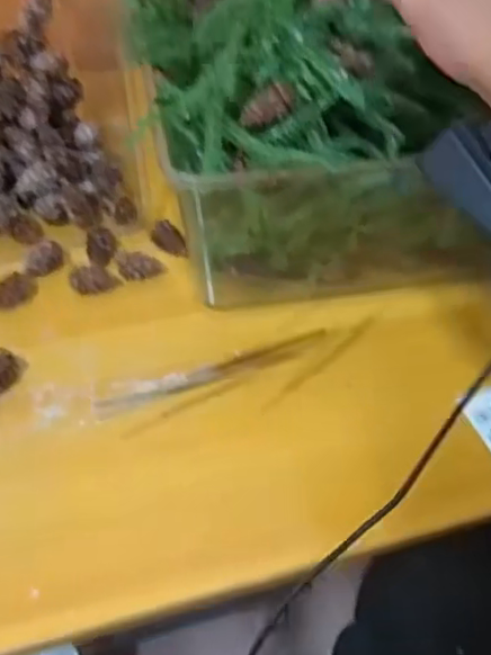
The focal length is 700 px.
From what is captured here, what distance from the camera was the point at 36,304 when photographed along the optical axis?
0.55 m

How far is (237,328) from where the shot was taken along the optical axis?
0.54 meters

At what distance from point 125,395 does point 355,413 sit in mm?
161

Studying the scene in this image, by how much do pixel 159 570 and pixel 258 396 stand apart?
0.14 meters

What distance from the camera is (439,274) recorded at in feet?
1.78

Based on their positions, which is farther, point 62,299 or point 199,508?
point 62,299

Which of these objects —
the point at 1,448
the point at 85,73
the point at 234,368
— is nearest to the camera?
the point at 1,448

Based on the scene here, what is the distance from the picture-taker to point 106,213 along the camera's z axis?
0.60m

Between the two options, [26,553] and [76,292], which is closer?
[26,553]

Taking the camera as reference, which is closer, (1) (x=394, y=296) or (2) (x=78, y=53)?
(1) (x=394, y=296)

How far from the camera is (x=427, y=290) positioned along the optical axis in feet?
1.80

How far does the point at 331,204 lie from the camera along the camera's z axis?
0.48 meters

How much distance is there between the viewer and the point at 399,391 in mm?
486

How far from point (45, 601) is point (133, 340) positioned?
0.20 metres

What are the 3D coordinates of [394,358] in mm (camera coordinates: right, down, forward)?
(110, 23, 507)

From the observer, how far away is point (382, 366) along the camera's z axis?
503 mm

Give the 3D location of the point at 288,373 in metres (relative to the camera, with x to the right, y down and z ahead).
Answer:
(0.032, 0.033, 0.507)

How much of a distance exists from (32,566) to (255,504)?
5.43 inches

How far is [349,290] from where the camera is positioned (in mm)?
562

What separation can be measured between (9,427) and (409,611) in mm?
289

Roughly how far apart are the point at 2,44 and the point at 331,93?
30.2cm

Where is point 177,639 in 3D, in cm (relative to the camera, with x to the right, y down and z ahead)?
(-8.3, 38.2, 84.8)

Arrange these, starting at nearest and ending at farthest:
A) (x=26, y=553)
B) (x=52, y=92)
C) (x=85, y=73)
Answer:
(x=26, y=553) → (x=52, y=92) → (x=85, y=73)
